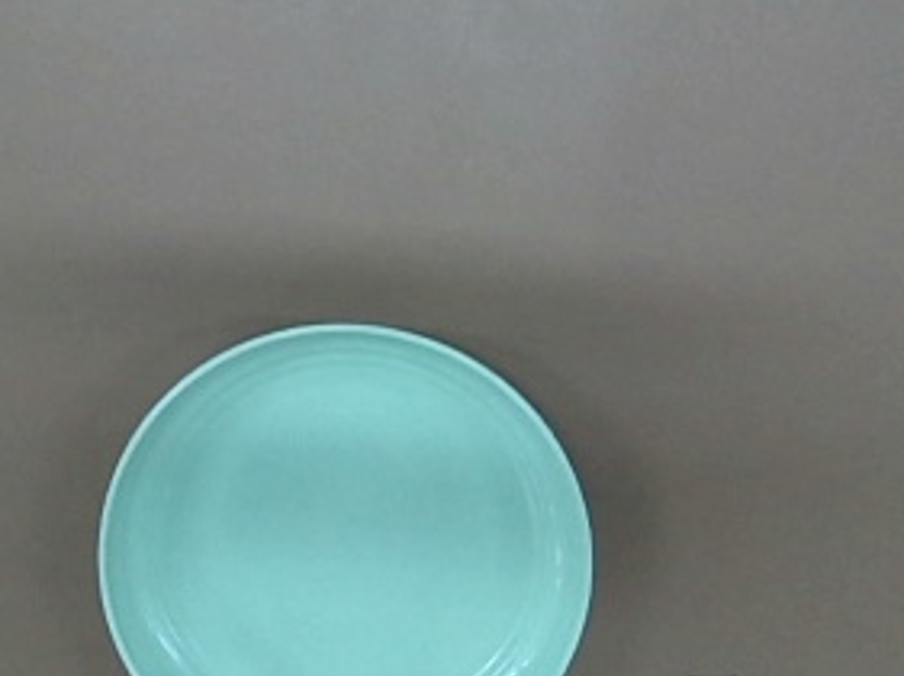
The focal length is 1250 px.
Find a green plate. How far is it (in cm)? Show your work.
Pixel: (345, 542)
Endpoints: (101, 560), (590, 560)
Apparent size = 590 - 101 = 489 px
Real size ≈ 19.7 cm
Depth = focal length × real size / apparent size = 1250 × 19.7 / 489 = 50.4 cm
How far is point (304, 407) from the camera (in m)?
0.51
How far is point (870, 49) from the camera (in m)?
0.49
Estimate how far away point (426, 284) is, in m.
0.51
